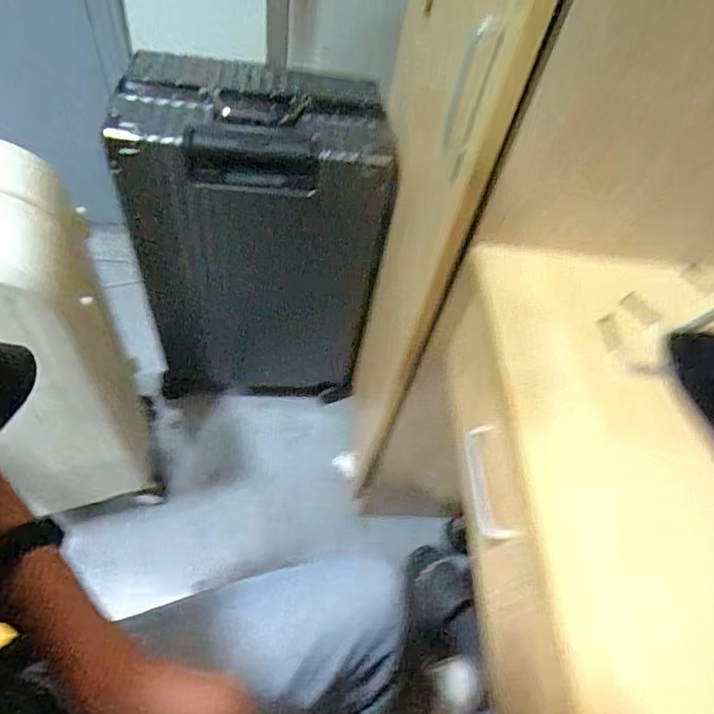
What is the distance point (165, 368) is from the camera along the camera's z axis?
3.645ft

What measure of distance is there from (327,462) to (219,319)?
1.287 ft

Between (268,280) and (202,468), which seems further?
(202,468)

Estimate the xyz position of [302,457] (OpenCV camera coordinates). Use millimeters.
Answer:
(-123, 227, 1125)

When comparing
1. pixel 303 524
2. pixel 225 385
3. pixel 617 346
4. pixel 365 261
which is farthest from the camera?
pixel 225 385

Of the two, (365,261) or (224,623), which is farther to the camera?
(365,261)

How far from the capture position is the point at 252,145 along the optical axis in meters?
0.743

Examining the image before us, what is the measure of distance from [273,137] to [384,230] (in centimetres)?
23.4

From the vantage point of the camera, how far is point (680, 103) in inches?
16.23

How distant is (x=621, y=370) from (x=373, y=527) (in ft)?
2.443

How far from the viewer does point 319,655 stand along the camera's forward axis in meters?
0.474

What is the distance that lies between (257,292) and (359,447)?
0.420 metres

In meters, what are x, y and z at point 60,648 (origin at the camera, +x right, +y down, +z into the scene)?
(-0.191, 0.188, 0.321)

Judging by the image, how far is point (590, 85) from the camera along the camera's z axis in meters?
0.382

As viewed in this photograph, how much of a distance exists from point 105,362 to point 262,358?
0.388 meters

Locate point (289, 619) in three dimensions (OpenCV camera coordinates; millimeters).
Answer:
(-65, 254, 482)

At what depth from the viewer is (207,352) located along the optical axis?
3.598 ft

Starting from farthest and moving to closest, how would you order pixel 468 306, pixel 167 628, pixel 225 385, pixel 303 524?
pixel 225 385
pixel 303 524
pixel 468 306
pixel 167 628

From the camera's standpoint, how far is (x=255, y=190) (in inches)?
29.77

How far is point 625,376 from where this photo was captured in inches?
15.99

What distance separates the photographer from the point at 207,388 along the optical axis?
114.9 cm

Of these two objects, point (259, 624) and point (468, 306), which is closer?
point (259, 624)

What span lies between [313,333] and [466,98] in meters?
0.671
